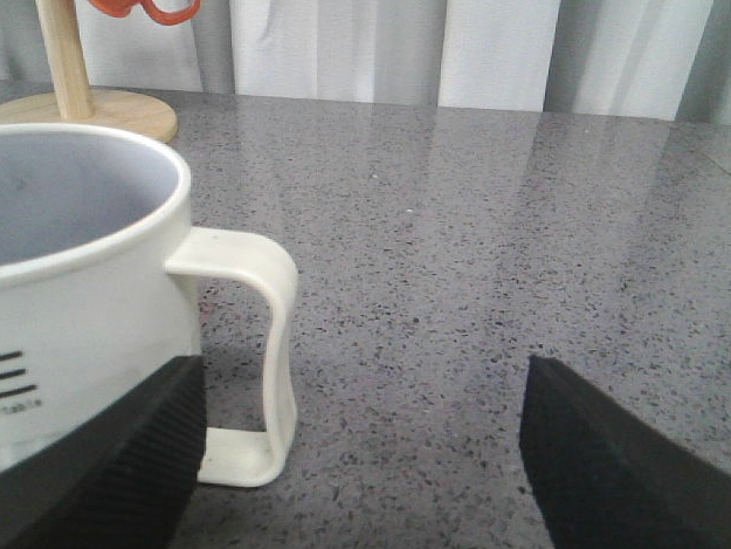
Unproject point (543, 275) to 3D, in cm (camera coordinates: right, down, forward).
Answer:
(8.9, 0.1, 28.9)

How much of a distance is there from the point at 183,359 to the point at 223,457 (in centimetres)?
7.1

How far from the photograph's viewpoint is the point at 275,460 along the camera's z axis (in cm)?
16.0

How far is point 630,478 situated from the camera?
77 millimetres

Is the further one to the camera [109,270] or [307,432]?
[307,432]

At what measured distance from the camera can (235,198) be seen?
34.2 centimetres

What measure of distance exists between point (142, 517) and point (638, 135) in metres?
0.494

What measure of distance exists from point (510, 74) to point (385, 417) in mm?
383

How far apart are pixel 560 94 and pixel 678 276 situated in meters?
0.281

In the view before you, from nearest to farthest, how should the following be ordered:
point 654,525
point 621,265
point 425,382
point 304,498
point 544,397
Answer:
point 654,525
point 544,397
point 304,498
point 425,382
point 621,265

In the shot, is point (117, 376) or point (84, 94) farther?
point (84, 94)

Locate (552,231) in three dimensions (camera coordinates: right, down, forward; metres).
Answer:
(0.107, -0.025, 0.329)

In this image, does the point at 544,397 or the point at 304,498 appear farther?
the point at 304,498

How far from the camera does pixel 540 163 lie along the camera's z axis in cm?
41.5

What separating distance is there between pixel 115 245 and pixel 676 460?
10.1 cm

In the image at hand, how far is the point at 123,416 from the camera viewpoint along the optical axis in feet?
0.288

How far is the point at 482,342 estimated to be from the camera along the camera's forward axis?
0.243m

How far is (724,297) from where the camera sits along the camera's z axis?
11.09 inches

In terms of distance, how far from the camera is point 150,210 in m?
0.164

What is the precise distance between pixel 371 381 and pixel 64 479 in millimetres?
155

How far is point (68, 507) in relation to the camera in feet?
0.216

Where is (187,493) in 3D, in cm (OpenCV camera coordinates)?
(-3.2, 4.0, 10.6)

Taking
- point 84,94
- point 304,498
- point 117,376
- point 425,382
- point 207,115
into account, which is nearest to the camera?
point 117,376
